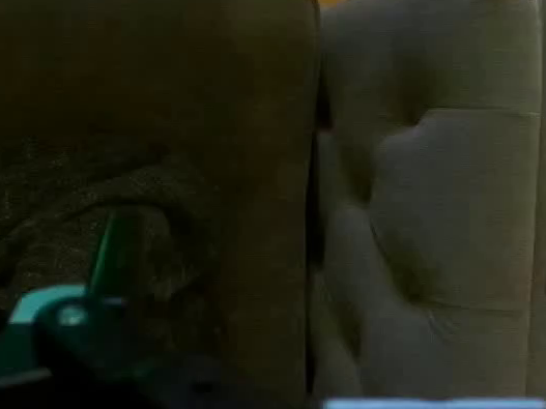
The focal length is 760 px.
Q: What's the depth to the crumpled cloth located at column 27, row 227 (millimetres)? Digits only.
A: 629
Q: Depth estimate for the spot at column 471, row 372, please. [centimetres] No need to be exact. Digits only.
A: 70
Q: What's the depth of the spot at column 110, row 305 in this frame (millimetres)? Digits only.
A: 124
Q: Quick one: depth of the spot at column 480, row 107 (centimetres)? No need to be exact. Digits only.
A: 68
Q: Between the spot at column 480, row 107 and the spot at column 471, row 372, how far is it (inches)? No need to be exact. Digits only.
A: 9
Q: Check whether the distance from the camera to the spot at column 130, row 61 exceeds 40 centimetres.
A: Yep
